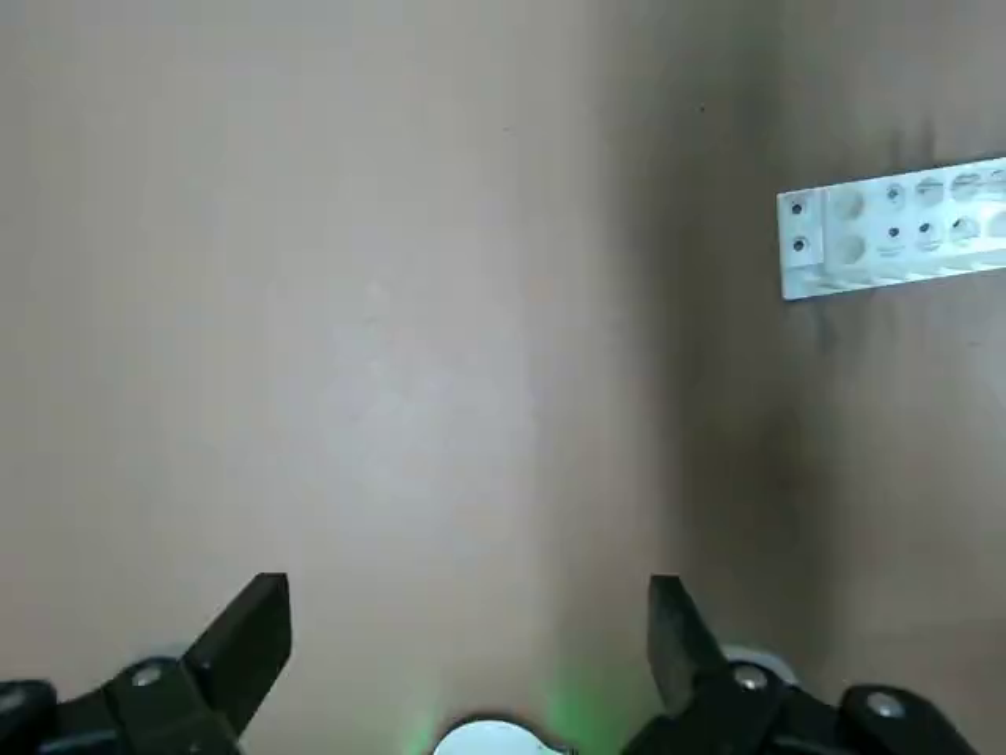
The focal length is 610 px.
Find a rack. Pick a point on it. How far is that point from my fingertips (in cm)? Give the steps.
Where the fingertips would meet: at (473, 583), depth ≈ 15.6 cm
Rack: at (896, 244), depth ≈ 52.3 cm
Ahead = object depth - fingertip depth = 52.3 - 15.6 = 36.7 cm
Right of the fingertips ≈ 34.7 cm
Down from the fingertips ≈ -17.3 cm
Straight-line distance = √(ahead² + right² + down²) = √(36.7² + 34.7² + (-17.3)²) = 53.4 cm
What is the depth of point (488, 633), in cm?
68.0
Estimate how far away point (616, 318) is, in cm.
59.9
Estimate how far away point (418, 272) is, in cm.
59.1
